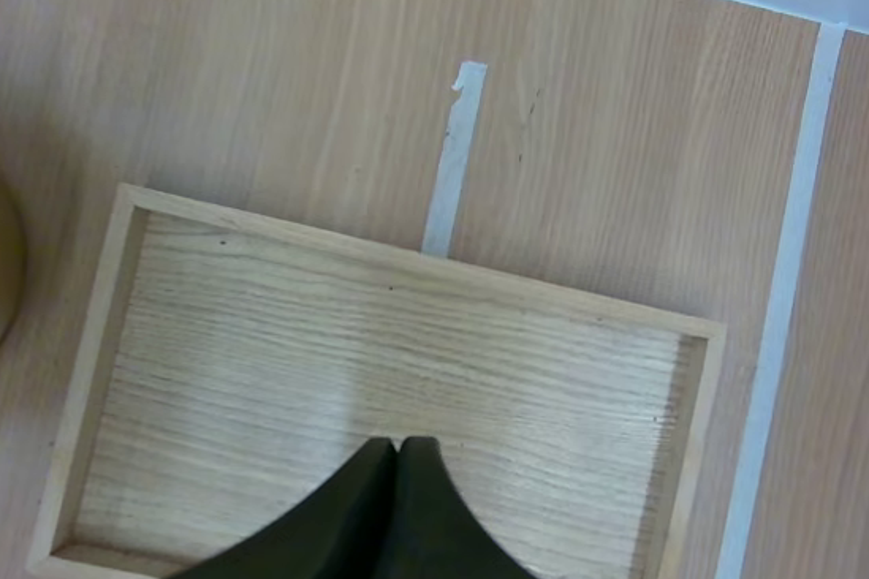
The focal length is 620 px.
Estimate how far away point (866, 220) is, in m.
0.291
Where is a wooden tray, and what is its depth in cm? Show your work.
Location: (254, 344)
Edge pixels: (73, 377), (689, 514)
Apparent size = sqrt((689 - 73)^2 + (514 - 377)^2) = 631 px
Physical size ≈ 26.2 cm
Depth = focal length * physical size / apparent size = 620 * 26.2 / 631 = 25.7 cm
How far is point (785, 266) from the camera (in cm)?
28.8
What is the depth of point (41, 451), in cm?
26.7
